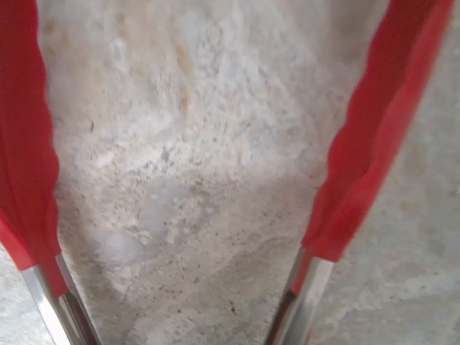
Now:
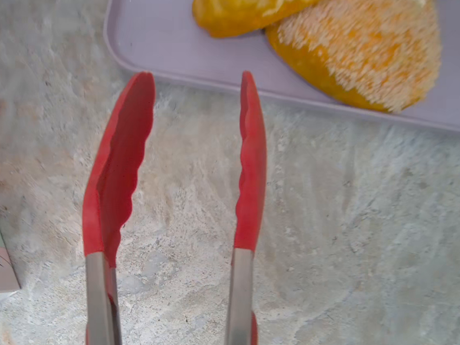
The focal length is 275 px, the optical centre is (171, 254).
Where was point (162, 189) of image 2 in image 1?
[168, 34]
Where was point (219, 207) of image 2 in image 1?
[300, 62]
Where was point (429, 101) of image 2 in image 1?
out of view
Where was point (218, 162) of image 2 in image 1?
out of view
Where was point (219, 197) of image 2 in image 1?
[301, 36]
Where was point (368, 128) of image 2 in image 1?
out of view
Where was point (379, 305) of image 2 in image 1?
out of view
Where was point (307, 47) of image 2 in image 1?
out of view
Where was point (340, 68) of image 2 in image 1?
out of view
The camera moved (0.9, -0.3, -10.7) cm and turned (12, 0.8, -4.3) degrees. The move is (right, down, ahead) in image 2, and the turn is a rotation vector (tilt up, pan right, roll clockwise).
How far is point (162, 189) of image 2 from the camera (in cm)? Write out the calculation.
In image 1: (168, 34)
Lens distortion: small, but non-square pixels can throw off triangulation
Depth by eye ≈ 21.6 cm
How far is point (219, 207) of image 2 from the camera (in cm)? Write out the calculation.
In image 1: (300, 62)
Lens distortion: small, but non-square pixels can throw off triangulation
Depth by eye ≈ 21.1 cm
